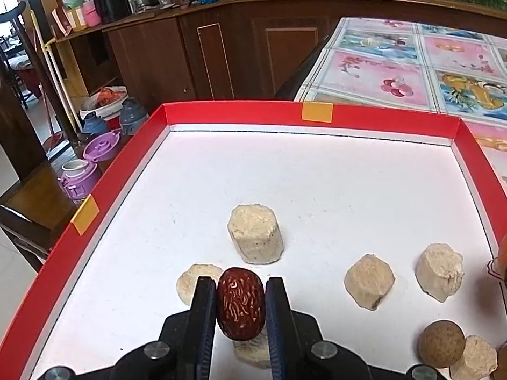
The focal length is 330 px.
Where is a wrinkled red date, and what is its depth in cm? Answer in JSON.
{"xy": [238, 287], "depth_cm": 11.6}
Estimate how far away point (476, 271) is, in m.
0.155
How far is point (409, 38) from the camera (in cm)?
47.6
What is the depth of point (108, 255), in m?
0.195
